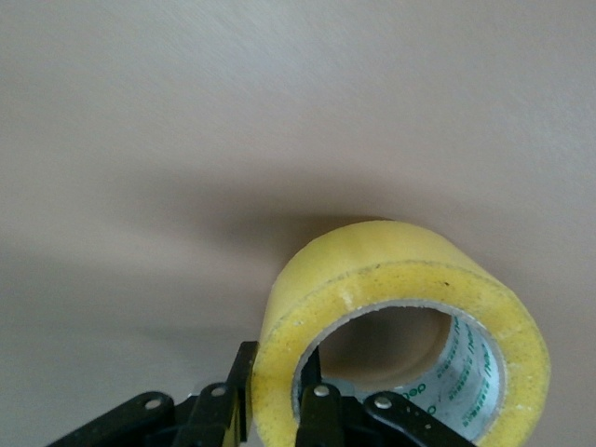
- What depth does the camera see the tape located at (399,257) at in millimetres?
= 116
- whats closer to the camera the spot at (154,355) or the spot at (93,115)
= spot at (93,115)
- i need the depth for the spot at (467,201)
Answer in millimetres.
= 163
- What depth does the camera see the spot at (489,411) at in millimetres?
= 137
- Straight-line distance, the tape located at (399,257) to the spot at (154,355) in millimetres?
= 136
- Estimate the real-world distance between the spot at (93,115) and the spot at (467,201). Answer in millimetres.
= 164
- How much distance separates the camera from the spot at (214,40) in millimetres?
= 139
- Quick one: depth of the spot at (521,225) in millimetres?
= 168
